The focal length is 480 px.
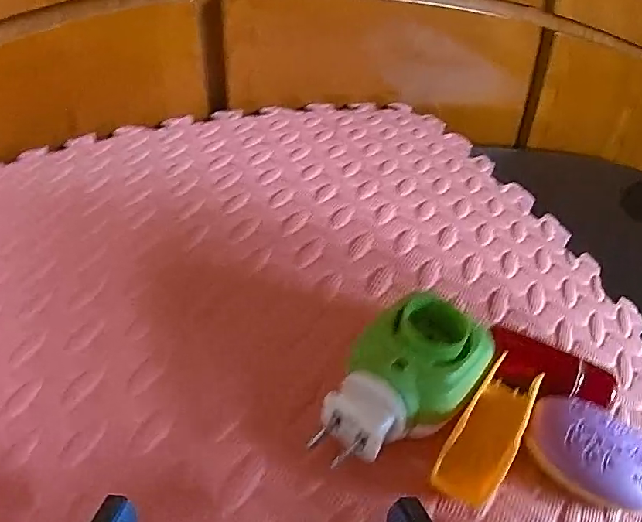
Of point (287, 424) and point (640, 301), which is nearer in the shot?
point (287, 424)

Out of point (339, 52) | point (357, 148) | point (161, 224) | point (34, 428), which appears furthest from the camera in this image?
point (339, 52)

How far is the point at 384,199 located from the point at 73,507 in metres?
0.266

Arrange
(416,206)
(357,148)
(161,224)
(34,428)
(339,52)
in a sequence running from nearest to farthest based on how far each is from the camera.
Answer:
(34,428), (161,224), (416,206), (357,148), (339,52)

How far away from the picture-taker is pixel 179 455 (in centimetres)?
16.7

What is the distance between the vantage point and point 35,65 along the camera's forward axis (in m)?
0.335

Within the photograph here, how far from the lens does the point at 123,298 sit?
0.231m

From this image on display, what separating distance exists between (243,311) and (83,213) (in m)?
0.147

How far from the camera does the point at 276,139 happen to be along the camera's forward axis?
0.389 meters

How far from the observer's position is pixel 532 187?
0.405m

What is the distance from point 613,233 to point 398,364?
1.014ft

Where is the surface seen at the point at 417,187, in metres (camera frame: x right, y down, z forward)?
(0.071, -0.056, 0.349)

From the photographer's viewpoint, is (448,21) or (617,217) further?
(448,21)

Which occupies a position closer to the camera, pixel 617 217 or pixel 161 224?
pixel 161 224

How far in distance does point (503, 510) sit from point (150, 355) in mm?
168

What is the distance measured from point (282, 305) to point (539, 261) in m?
0.178

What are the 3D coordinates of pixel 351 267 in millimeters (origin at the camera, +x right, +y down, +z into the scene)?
(17, 4, 266)

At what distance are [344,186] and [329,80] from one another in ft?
0.571

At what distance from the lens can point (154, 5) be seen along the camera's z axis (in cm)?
34.8

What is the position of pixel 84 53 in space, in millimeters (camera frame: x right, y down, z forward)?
(-190, -191, 349)

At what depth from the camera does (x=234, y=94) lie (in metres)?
0.429

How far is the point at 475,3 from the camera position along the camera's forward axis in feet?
1.448

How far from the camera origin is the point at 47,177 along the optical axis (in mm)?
331
